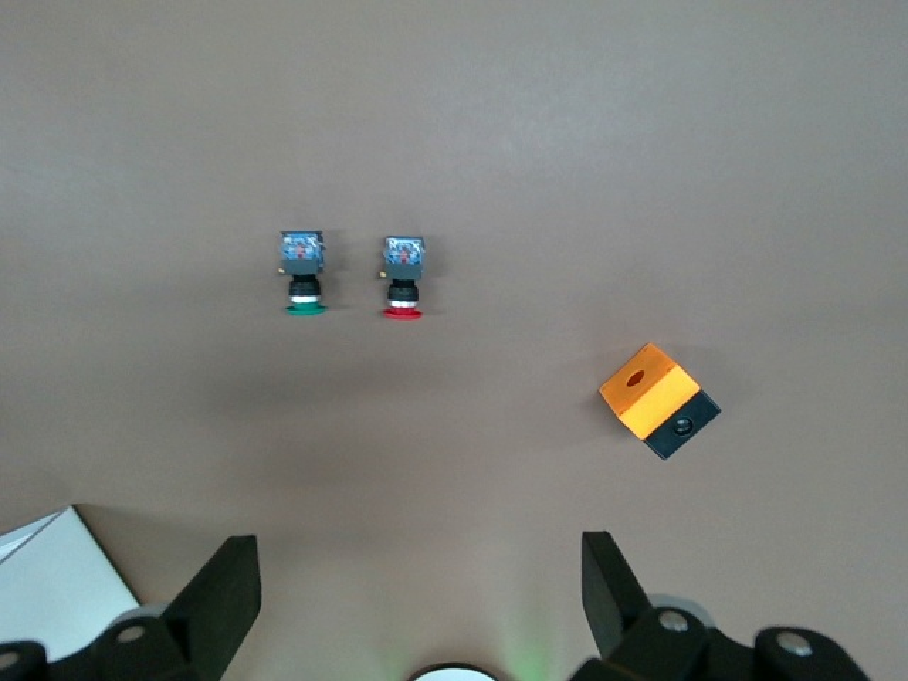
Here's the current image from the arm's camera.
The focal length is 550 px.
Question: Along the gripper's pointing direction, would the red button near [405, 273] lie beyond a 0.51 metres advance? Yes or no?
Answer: No.

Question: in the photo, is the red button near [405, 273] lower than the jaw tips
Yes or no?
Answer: No.

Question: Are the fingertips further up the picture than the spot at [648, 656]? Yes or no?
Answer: Yes.

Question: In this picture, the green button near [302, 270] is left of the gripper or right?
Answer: Left.

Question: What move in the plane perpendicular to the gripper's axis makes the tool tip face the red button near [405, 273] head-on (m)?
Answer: Left: 0.034 metres, up: 0.083 metres.

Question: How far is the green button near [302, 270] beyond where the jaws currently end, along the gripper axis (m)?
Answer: 0.359 metres.

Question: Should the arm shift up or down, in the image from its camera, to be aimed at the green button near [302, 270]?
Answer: Up.

